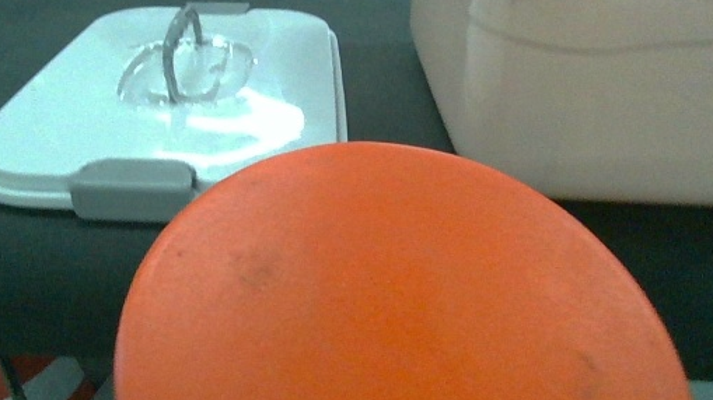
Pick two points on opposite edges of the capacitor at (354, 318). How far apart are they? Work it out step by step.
Physical size ≈ 6.6 cm
Edges: (121, 318), (660, 318)
Size in pixels = 660 - 121 = 539 px
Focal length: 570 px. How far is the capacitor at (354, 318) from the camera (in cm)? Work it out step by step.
Depth = focal length × physical size / size in pixels = 570 × 6.6 / 539 = 7.0 cm
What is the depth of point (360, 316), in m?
0.07
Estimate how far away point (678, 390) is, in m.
0.06
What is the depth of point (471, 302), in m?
0.07
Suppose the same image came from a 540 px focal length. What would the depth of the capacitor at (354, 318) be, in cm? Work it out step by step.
Depth = focal length × physical size / size in pixels = 540 × 6.6 / 539 = 6.6 cm
